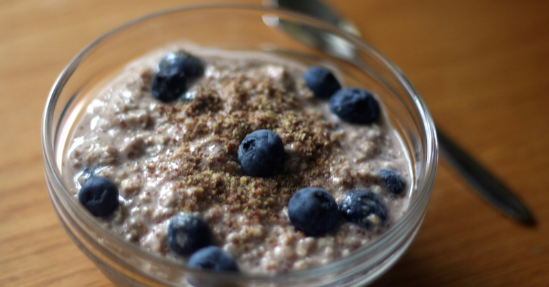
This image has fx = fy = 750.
Is it the spoon handle at pixel (484, 181) or the point at (272, 244) that's closer to the camera? Answer: The point at (272, 244)
I want to know how far the oatmeal at pixel (212, 170) is from the camera. In cm, please. Roughly is fine. Answer: 22 cm
The point at (489, 46) — depth? In cm, please. Roughly is fine. Answer: 32 cm
In this picture, how far from the camera is the point at (252, 108)? In cm, please. Roughly is fine. Answer: 24 cm
What's the camera's distance to the point at (64, 15)? In cm, please. Roughly is fine. Answer: 31 cm
